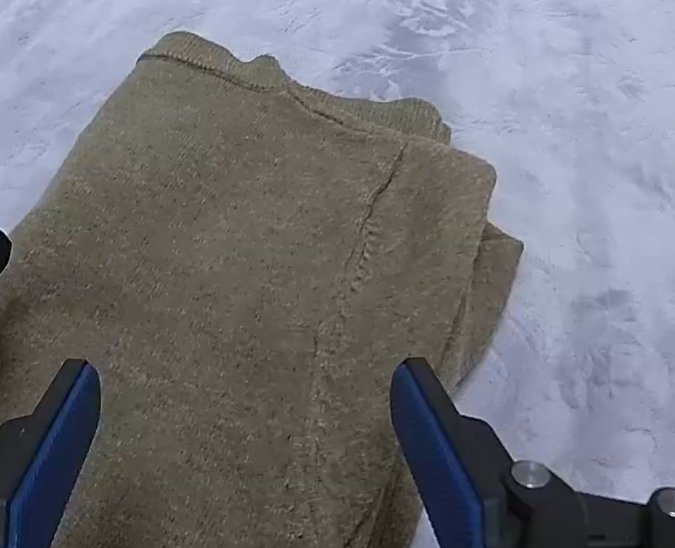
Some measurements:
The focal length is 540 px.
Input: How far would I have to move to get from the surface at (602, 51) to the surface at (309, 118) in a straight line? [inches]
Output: 9.9 inches
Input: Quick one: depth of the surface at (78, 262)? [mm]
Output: 185 millimeters
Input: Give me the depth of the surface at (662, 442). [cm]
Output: 20.1 centimeters
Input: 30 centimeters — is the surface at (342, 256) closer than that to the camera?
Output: yes
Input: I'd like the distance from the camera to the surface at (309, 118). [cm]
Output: 25.0 centimeters
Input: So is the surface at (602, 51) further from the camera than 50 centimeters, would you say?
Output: no
